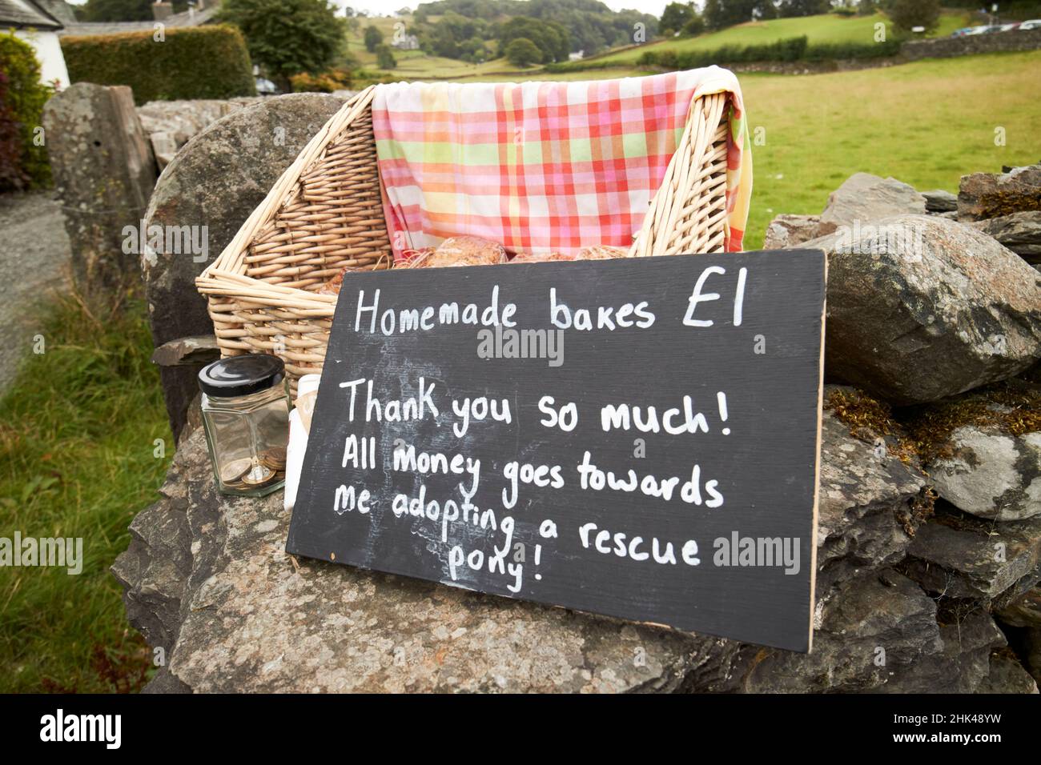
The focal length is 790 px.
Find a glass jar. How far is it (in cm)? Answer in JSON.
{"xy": [246, 422], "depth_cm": 66.4}
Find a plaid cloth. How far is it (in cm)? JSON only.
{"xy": [544, 158], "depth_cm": 88.3}
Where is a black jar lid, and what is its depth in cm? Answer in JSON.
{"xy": [242, 374], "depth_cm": 63.1}
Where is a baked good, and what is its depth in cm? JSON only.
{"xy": [461, 253], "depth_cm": 84.6}
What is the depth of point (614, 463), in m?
0.504
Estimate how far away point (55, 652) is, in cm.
92.6
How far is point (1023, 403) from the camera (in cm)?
68.4
